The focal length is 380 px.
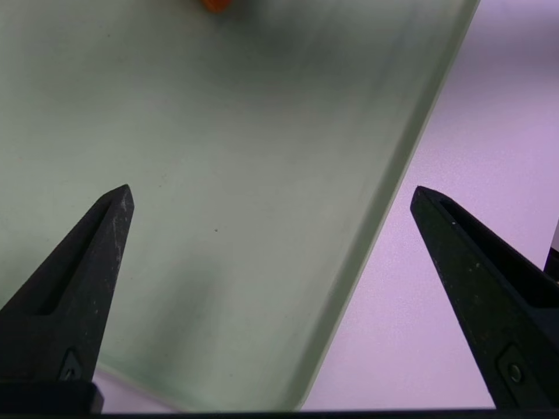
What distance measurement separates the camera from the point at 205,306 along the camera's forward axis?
207 millimetres

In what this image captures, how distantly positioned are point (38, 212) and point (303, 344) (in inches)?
6.49

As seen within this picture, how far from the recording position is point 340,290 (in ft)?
0.769

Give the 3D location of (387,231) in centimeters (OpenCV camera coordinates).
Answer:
(7.1, 1.5, 25.6)

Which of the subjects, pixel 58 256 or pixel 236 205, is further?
pixel 236 205

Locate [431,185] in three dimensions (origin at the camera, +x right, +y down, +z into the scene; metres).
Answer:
(0.105, -0.017, 0.273)

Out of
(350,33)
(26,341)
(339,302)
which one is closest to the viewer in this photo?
(26,341)

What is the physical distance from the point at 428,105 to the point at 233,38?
0.474 feet

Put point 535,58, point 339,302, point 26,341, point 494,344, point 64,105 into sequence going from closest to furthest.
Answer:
point 26,341 → point 494,344 → point 64,105 → point 339,302 → point 535,58

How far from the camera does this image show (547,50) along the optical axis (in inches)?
13.22

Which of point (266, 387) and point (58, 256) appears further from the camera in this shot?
point (266, 387)

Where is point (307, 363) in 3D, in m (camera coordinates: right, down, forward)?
(0.016, 0.090, 0.220)

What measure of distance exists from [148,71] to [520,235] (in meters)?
0.285

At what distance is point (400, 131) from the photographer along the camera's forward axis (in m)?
0.270

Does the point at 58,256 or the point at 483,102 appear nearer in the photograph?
the point at 58,256

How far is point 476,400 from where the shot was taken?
25.9cm

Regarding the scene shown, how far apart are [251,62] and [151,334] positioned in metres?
0.174

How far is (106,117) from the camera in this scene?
0.668 feet

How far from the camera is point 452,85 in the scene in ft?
0.970

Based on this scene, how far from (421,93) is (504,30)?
0.110 m

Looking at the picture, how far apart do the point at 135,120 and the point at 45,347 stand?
0.171 meters

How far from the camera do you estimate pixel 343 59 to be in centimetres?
26.4

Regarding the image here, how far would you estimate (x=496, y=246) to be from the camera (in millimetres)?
97
